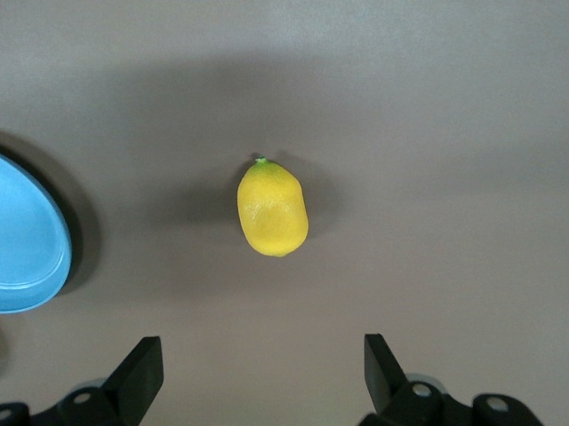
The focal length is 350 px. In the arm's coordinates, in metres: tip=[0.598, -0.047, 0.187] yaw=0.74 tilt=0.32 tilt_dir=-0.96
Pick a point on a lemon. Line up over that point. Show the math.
Lemon: at (273, 217)
Spot straight below the gripper: (277, 219)
Gap right in the image ≈ -0.004 m
Gap up in the image ≈ 0.001 m
Image right, in the arm's axes = (cos(yaw), sin(yaw)) = (cos(0.74), sin(0.74)) = (0.738, 0.674)
Image up, in the arm's axes = (-sin(yaw), cos(yaw)) = (-0.674, 0.738)
Move = gap right * image right + gap up * image up = -0.004 * (0.738, 0.674) + 0.001 * (-0.674, 0.738) = (-0.004, -0.002) m
Goal = tip + move = (0.598, -0.047) + (-0.004, -0.002) = (0.594, -0.049) m
Distance to move = sqrt((-0.004)^2 + (-0.002)^2) = 0.004 m
Lined up before moving (within 0.02 m)? 0.004 < 0.02, so yes
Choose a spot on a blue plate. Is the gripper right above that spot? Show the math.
Blue plate: at (34, 232)
Spot straight below the gripper: (277, 219)
Gap right in the image ≈ -0.257 m
Gap up in the image ≈ -0.039 m
Image right, in the arm's axes = (cos(yaw), sin(yaw)) = (cos(0.74), sin(0.74)) = (0.738, 0.674)
Image up, in the arm's axes = (-sin(yaw), cos(yaw)) = (-0.674, 0.738)
Move = gap right * image right + gap up * image up = -0.257 * (0.738, 0.674) + (-0.039) * (-0.674, 0.738) = (-0.163, -0.202) m
Goal = tip + move = (0.598, -0.047) + (-0.163, -0.202) = (0.435, -0.249) m
Distance to move = sqrt((-0.163)^2 + (-0.202)^2) = 0.260 m
Lined up (within 0.02 m)? 0.260 >= 0.02, so no
